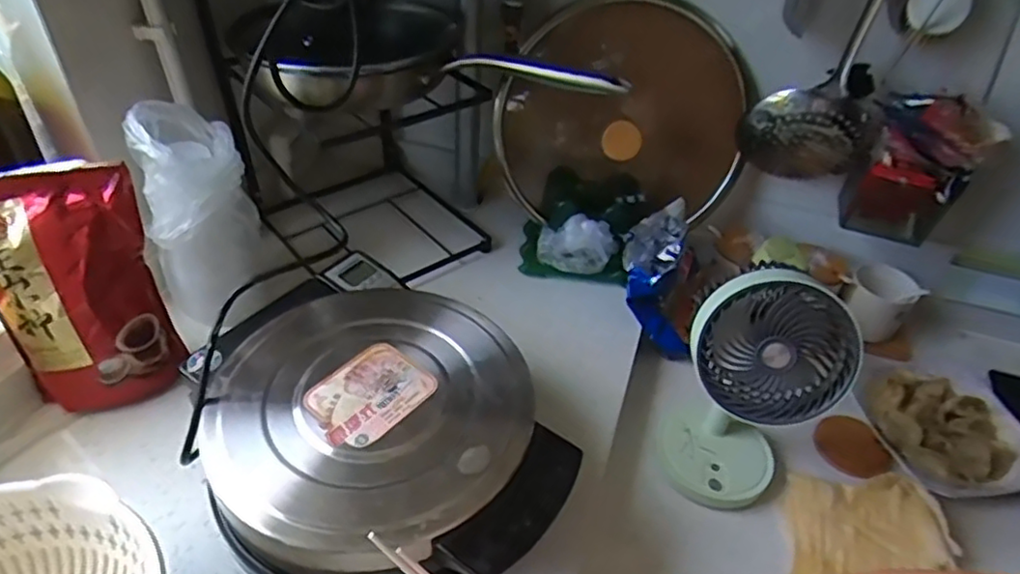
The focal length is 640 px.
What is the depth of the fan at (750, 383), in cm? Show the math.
Edges: (833, 292), (671, 483)
True size ≈ 24.1 cm
Apparent size = √((833 − 671)² + (483 − 292)²) = 250 px
Depth = focal length × true size / apparent size = 640 × 24.1 / 250 = 61.7 cm
